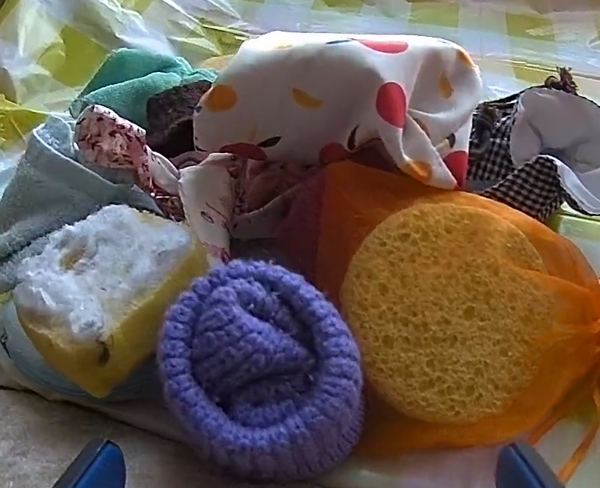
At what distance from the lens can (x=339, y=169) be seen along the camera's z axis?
0.558 ft

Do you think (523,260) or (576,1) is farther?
(576,1)

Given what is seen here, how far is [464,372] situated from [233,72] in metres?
0.138

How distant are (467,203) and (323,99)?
2.54 inches

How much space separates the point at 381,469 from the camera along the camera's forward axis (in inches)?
5.67

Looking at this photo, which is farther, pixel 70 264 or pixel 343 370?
pixel 70 264

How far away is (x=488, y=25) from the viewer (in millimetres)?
455

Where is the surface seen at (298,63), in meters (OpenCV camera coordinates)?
(-0.001, -0.067, 0.162)

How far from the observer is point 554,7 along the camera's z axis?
453 mm

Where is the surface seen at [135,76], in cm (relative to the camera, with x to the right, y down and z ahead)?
(-11.3, -11.9, 29.3)

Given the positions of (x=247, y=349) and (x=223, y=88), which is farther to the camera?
(x=223, y=88)

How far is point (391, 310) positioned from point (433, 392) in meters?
0.031

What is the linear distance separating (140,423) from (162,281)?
0.220ft

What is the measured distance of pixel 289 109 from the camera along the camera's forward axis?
17.1 centimetres

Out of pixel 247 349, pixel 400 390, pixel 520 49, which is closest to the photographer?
pixel 247 349

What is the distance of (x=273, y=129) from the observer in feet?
0.585

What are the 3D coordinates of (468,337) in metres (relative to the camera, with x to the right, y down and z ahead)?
(0.057, 0.031, 0.147)

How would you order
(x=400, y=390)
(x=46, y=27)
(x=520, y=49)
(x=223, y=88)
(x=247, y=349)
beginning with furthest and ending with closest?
(x=520, y=49)
(x=46, y=27)
(x=223, y=88)
(x=400, y=390)
(x=247, y=349)

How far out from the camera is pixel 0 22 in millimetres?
324

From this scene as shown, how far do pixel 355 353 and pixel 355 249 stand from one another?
5.1 centimetres

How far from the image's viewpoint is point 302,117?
171 mm

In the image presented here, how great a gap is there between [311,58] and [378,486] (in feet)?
0.502

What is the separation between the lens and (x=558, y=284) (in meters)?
0.141
